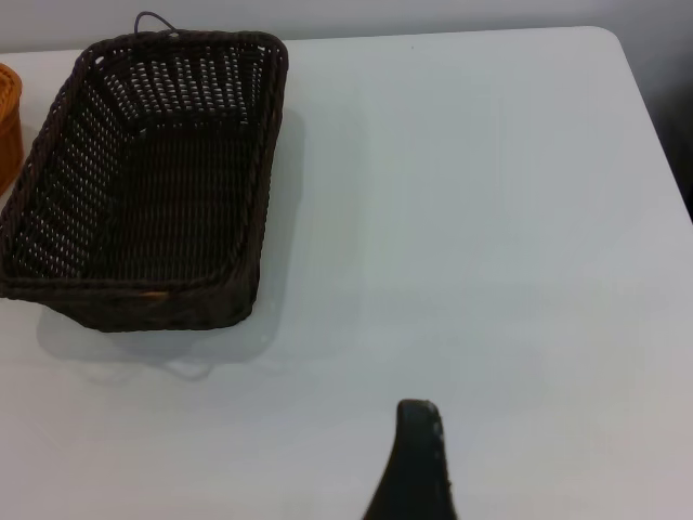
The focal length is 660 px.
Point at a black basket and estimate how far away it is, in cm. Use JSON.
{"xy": [146, 184], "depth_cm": 62.0}
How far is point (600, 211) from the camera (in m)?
0.584
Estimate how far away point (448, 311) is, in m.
0.536
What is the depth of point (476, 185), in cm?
60.7
